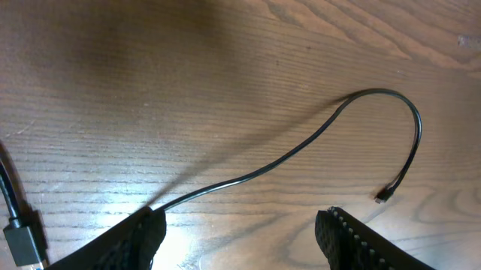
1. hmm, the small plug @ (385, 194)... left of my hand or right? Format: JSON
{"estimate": "right"}
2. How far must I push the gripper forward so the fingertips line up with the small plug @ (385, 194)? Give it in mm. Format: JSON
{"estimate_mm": 173}
